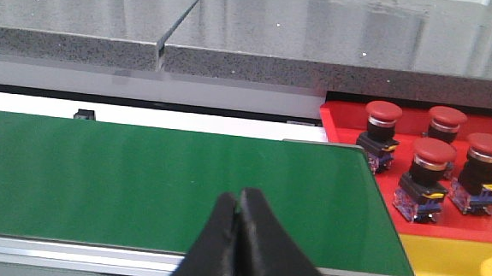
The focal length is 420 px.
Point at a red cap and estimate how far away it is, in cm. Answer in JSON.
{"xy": [383, 110], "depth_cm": 44.8}
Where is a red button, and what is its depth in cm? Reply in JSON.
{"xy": [435, 150], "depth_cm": 37.7}
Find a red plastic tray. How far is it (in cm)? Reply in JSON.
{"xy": [343, 118], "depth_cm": 56.1}
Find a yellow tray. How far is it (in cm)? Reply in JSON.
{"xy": [446, 264], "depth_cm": 34.5}
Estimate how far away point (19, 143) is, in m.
0.342
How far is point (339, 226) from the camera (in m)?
0.289
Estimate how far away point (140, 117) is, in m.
0.551
